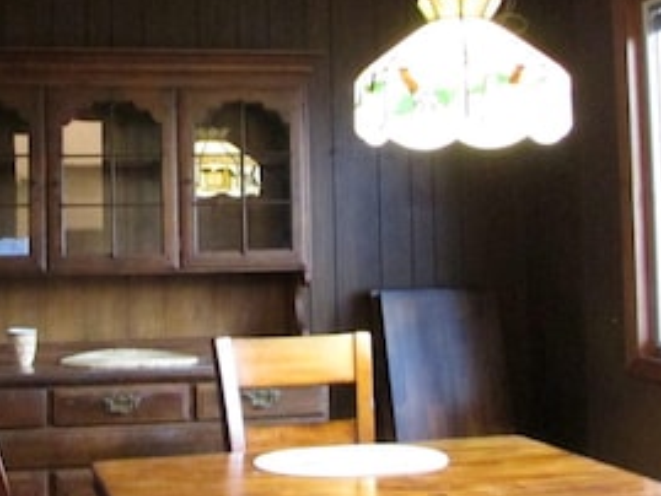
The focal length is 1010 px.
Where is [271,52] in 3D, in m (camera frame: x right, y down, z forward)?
(-0.21, -0.69, 3.53)

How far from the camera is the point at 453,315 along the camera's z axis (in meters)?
3.92

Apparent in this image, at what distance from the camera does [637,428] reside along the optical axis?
352cm

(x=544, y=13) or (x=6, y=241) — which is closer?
(x=6, y=241)

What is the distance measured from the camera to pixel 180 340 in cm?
371

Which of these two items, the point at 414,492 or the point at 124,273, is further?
the point at 124,273

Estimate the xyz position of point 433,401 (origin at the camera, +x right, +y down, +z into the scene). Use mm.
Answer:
(363, 554, 3813)

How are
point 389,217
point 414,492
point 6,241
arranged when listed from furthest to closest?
point 389,217 > point 6,241 > point 414,492

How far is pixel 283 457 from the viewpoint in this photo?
2.21 meters

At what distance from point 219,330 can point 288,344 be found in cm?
128

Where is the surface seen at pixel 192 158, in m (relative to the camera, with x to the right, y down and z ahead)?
(-0.48, -0.31, 3.48)

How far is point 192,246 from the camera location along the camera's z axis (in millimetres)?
3472

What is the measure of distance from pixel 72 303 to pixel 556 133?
212 centimetres

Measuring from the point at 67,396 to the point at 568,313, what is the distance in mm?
1859

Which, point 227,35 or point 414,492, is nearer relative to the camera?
point 414,492

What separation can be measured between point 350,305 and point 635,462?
110 cm

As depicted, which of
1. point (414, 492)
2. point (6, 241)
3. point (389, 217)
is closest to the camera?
point (414, 492)

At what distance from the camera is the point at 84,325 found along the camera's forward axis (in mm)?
3627

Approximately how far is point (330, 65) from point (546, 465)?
82.4 inches

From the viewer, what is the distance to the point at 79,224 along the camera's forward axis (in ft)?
11.2

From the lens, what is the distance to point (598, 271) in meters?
3.69

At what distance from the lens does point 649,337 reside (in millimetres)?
3473

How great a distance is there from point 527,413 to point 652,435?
698 millimetres
